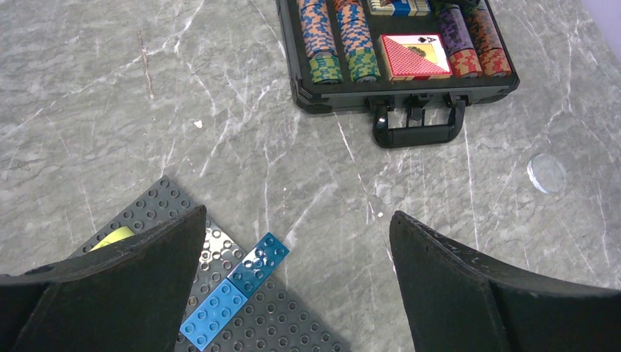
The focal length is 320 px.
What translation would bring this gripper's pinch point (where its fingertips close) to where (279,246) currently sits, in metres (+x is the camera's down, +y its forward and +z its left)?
(0.056, 0.193, 0.027)

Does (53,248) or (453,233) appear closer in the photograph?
(53,248)

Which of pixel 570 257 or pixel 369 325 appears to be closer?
pixel 369 325

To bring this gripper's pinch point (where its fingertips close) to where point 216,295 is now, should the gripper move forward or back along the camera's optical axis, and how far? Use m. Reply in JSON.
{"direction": "forward", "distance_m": 0.167}

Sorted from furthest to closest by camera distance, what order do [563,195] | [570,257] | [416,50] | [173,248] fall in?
[563,195]
[570,257]
[416,50]
[173,248]

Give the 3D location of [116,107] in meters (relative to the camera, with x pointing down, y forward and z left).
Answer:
(-0.086, 0.382, 0.236)

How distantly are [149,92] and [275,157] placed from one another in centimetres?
17.9

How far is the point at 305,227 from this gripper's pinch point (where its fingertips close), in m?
0.241

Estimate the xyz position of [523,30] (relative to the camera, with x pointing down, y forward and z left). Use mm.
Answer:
(-271, 574, -392)

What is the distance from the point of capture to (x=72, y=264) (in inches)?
3.26

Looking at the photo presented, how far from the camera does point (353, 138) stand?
1.428 feet

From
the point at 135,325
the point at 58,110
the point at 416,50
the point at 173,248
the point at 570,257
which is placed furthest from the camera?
the point at 570,257

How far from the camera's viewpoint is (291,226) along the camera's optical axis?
0.384 m

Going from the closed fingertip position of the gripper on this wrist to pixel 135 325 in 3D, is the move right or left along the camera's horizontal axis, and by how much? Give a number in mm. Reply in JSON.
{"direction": "left", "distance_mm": 44}

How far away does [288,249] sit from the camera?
37.5 centimetres

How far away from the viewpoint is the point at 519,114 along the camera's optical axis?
0.511m

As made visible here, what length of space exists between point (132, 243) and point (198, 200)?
0.282 metres

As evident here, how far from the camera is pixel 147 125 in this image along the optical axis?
0.383 meters

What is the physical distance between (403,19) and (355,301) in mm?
388

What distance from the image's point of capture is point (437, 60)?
425 mm

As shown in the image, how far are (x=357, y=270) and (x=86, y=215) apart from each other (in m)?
0.314

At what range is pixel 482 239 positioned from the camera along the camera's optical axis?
431 millimetres

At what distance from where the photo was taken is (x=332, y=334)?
0.340 metres

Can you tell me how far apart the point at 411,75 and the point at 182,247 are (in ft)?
1.233

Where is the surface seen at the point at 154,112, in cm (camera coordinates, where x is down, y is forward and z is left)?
(-8.1, 39.0, 19.3)

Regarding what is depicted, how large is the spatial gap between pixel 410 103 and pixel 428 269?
1.213ft
